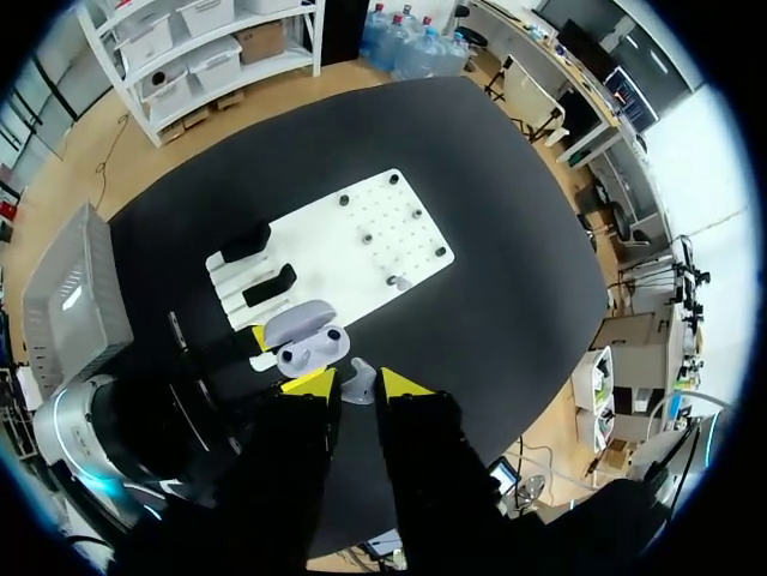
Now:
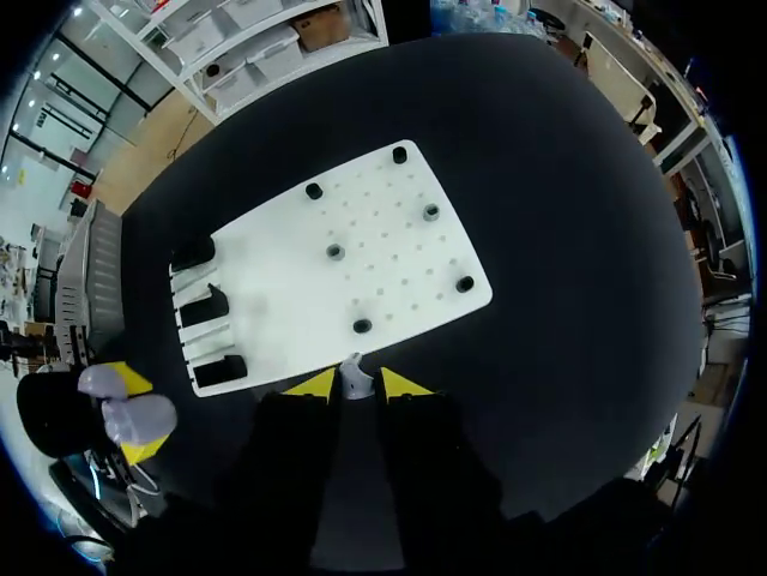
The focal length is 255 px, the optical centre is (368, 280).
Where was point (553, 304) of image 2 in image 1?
[486, 260]
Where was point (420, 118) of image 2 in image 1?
[399, 152]
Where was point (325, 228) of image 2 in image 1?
[355, 225]
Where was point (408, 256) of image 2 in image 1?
[407, 238]
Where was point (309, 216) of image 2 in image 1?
[343, 217]
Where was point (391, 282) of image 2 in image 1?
[401, 254]
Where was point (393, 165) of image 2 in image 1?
[389, 185]
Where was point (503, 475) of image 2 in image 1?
[487, 368]
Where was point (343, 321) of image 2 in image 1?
[377, 280]
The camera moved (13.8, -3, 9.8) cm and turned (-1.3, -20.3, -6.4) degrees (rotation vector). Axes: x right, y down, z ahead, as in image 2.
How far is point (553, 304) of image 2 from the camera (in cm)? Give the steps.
Match in image 1: (486, 260)
Lens distortion: too large to triangulate
Depth ≈ 16.9 cm
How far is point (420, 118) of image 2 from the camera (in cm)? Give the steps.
Match in image 1: (399, 152)
Lens distortion: too large to triangulate
Depth ≈ 21.0 cm
